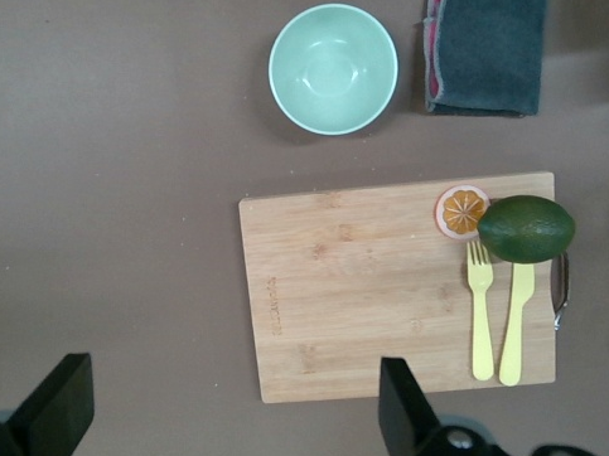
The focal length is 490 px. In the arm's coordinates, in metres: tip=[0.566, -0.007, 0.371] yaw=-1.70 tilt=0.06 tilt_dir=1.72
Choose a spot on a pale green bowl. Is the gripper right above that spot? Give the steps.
Pale green bowl: at (333, 57)
Going straight down, the gripper lands at: (279, 202)
Offset right in the picture ≈ 0.056 m
Offset up in the picture ≈ 0.148 m
Picture right, in the arm's axes = (cos(yaw), sin(yaw)) = (cos(-1.70), sin(-1.70)) = (-0.129, -0.992)
Picture up, in the arm's axes = (-sin(yaw), cos(yaw)) = (0.992, -0.129)
Move = offset right × picture right + offset up × picture up = 0.056 × (-0.129, -0.992) + 0.148 × (0.992, -0.129) = (0.140, -0.075) m
New position = tip + move = (0.566, -0.007) + (0.140, -0.075) = (0.706, -0.082) m
Distance to move = √(0.140² + (-0.075)²) = 0.159 m
Lined up (within 0.02 m)? 0.159 ≥ 0.02, so no
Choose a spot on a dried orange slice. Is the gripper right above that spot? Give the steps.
Dried orange slice: at (462, 207)
Going straight down, the gripper lands at: (279, 202)
Offset right in the picture ≈ 0.189 m
Offset up in the picture ≈ -0.005 m
Picture right, in the arm's axes = (cos(yaw), sin(yaw)) = (cos(-1.70), sin(-1.70)) = (-0.129, -0.992)
Picture up, in the arm's axes = (-sin(yaw), cos(yaw)) = (0.992, -0.129)
Move = offset right × picture right + offset up × picture up = 0.189 × (-0.129, -0.992) + (-0.005) × (0.992, -0.129) = (-0.029, -0.187) m
New position = tip + move = (0.566, -0.007) + (-0.029, -0.187) = (0.537, -0.194) m
Distance to move = √((-0.029)² + (-0.187)²) = 0.189 m
Lined up (within 0.02 m)? 0.189 ≥ 0.02, so no
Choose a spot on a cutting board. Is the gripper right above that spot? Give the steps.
Cutting board: at (358, 280)
Going straight down, the gripper lands at: (279, 202)
Offset right in the picture ≈ 0.085 m
Offset up in the picture ≈ -0.086 m
Picture right, in the arm's axes = (cos(yaw), sin(yaw)) = (cos(-1.70), sin(-1.70)) = (-0.129, -0.992)
Picture up, in the arm's axes = (-sin(yaw), cos(yaw)) = (0.992, -0.129)
Move = offset right × picture right + offset up × picture up = 0.085 × (-0.129, -0.992) + (-0.086) × (0.992, -0.129) = (-0.096, -0.073) m
New position = tip + move = (0.566, -0.007) + (-0.096, -0.073) = (0.470, -0.080) m
Distance to move = √((-0.096)² + (-0.073)²) = 0.121 m
Lined up (within 0.02 m)? 0.121 ≥ 0.02, so no
